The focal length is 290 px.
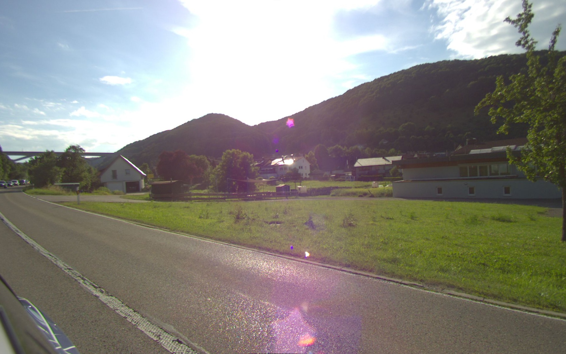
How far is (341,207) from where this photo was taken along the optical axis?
21644 millimetres

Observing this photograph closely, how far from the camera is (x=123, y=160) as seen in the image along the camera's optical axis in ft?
223

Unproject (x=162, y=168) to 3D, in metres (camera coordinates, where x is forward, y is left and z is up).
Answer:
(71.28, 28.11, 1.70)

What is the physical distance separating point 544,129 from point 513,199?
24519mm

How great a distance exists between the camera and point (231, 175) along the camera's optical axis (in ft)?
190

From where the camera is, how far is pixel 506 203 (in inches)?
957

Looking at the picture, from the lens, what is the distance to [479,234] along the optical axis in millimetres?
9375

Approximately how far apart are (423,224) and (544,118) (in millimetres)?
5607

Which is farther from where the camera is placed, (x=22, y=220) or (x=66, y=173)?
(x=66, y=173)

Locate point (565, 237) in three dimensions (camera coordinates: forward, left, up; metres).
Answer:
(9.33, -9.11, -1.88)

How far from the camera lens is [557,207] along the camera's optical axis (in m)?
22.9

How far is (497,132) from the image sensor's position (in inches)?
344

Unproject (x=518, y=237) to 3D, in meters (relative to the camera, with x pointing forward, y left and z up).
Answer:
(9.09, -7.42, -1.84)

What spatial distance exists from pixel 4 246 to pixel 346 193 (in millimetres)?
40680

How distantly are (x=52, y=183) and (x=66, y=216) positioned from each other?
43727mm

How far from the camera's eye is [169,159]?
248 ft

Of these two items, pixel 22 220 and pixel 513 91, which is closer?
pixel 513 91

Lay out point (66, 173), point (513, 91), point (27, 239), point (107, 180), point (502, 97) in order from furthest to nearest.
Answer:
1. point (107, 180)
2. point (66, 173)
3. point (502, 97)
4. point (513, 91)
5. point (27, 239)

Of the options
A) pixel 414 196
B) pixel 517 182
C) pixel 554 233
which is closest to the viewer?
pixel 554 233

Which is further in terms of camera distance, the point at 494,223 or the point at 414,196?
the point at 414,196

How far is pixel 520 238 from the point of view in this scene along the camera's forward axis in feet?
28.7

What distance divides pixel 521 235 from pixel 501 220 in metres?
5.93

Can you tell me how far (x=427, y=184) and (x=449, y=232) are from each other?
27.9 m
